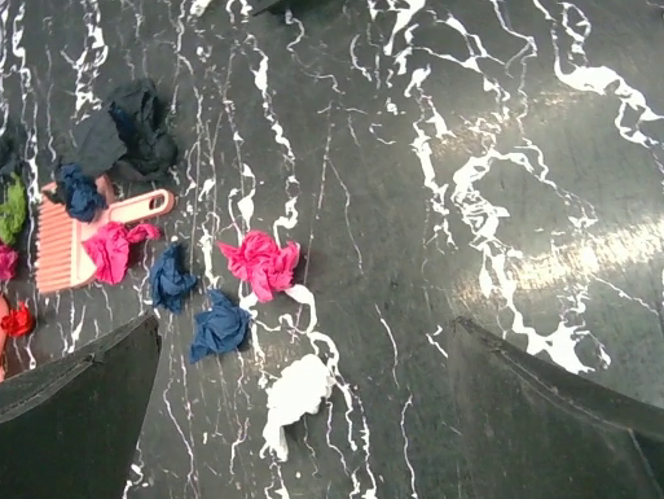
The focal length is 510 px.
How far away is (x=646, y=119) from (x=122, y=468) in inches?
11.56

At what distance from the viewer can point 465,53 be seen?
0.332 m

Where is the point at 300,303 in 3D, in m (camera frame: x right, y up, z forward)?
(-0.022, -0.039, 0.360)

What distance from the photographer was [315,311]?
35.4cm

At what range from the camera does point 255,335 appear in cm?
37.4

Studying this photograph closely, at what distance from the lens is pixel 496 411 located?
111 mm

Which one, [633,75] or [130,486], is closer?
[633,75]

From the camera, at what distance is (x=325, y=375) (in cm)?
32.9

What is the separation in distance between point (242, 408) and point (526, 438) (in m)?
0.302

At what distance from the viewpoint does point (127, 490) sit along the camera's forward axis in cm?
41.2

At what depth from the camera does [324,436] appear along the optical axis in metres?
0.334

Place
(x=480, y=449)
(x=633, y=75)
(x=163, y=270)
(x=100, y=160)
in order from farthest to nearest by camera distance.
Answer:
(x=100, y=160), (x=163, y=270), (x=633, y=75), (x=480, y=449)

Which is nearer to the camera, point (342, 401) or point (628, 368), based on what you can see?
point (628, 368)

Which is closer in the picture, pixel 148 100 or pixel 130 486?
pixel 130 486

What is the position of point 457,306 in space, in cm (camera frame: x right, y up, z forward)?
(7.5, -3.4, 30.7)

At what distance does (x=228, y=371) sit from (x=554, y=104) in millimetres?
283

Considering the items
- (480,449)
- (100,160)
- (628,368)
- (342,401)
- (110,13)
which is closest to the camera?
(480,449)

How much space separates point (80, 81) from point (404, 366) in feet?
1.545

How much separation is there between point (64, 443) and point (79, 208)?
1.375 ft

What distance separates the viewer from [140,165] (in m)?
0.442

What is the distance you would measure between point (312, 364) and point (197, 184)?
0.191m

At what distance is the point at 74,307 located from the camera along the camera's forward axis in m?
0.486

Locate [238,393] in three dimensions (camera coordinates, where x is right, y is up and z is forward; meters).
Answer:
(-0.070, -0.107, 0.374)
